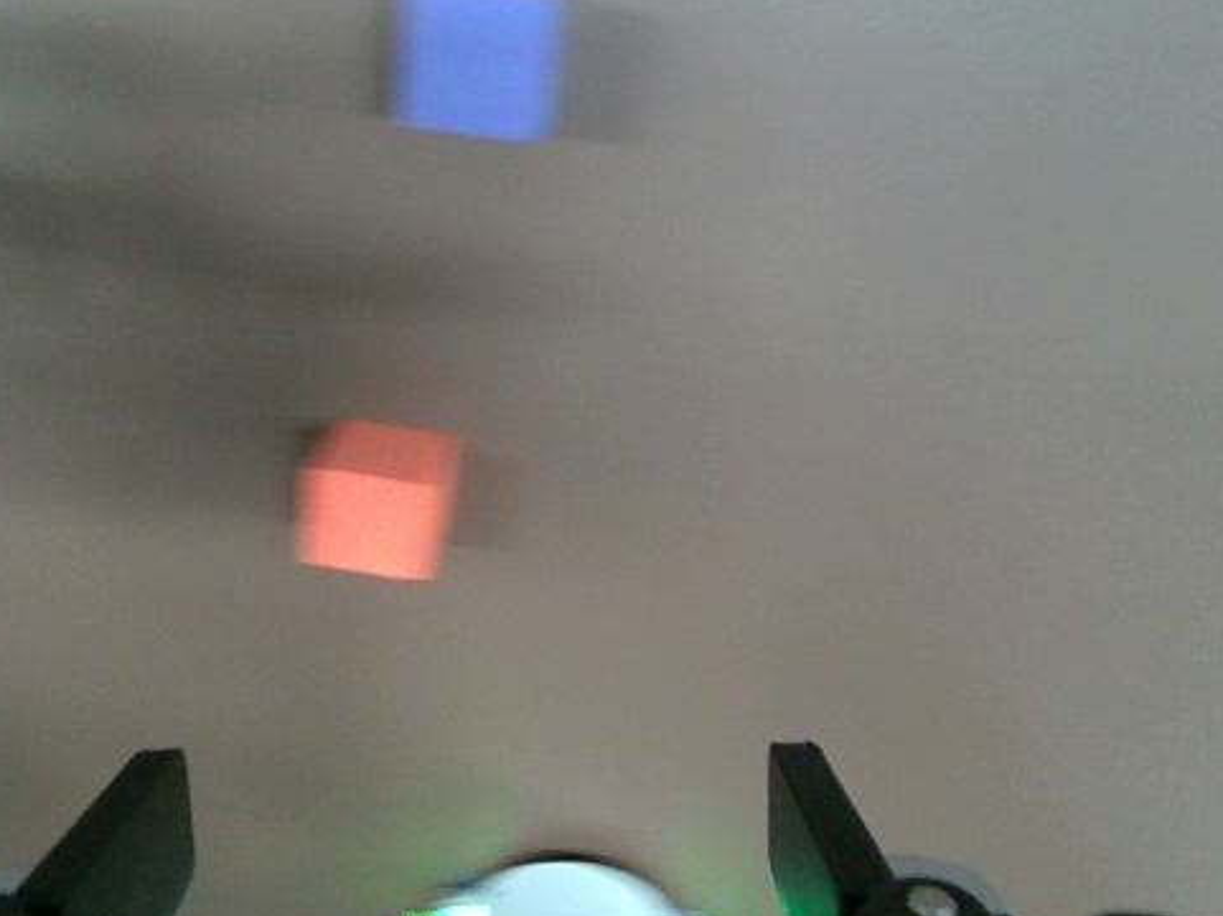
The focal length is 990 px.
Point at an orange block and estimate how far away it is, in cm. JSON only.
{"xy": [377, 482], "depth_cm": 51.4}
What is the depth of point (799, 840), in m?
0.130
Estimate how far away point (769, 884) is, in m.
0.691
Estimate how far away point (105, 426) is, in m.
0.585
